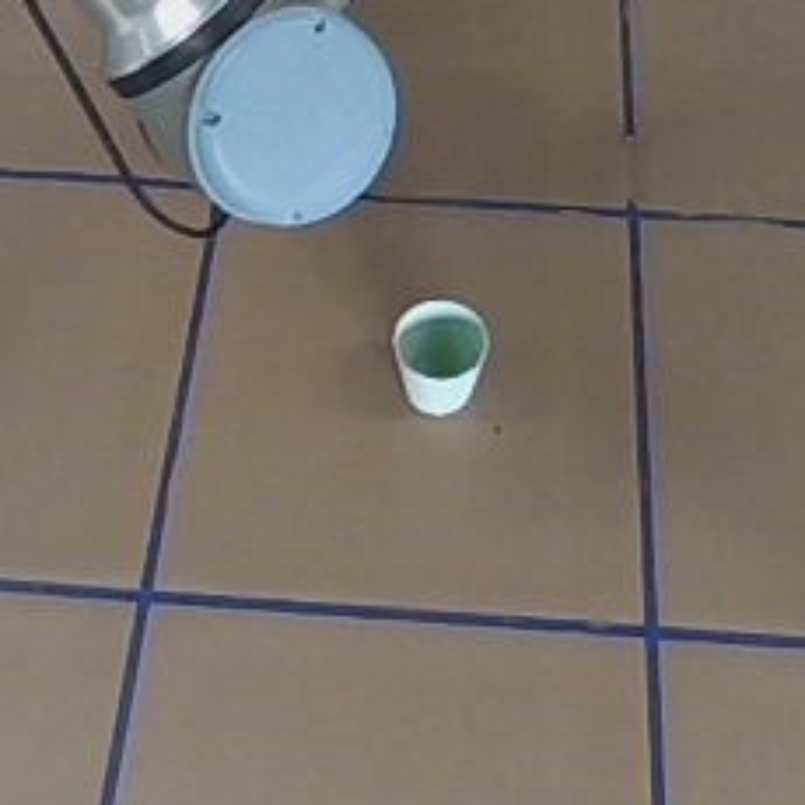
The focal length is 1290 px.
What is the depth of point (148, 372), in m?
1.135
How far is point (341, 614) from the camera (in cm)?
101.3
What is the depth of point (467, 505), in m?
1.065
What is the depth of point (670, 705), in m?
0.975
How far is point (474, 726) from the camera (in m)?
0.966
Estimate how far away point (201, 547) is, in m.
1.045
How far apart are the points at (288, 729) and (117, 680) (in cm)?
13.7
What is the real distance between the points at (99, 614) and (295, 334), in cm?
29.1
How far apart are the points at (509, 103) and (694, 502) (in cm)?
44.8
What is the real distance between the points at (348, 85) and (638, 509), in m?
0.536
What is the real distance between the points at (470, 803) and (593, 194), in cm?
56.9
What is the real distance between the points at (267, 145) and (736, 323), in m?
0.635
